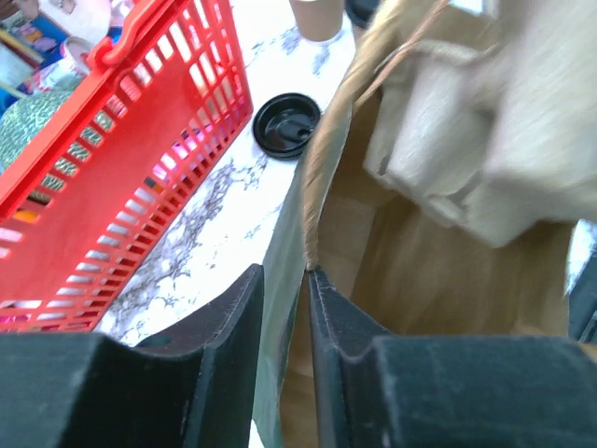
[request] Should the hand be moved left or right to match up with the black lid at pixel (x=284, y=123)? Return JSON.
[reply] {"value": "left"}
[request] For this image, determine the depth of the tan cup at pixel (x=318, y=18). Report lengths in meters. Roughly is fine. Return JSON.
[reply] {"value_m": 0.47}
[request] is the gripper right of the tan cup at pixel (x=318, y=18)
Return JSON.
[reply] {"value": false}
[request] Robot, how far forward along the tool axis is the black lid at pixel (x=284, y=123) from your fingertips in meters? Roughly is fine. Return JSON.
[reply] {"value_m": 0.33}
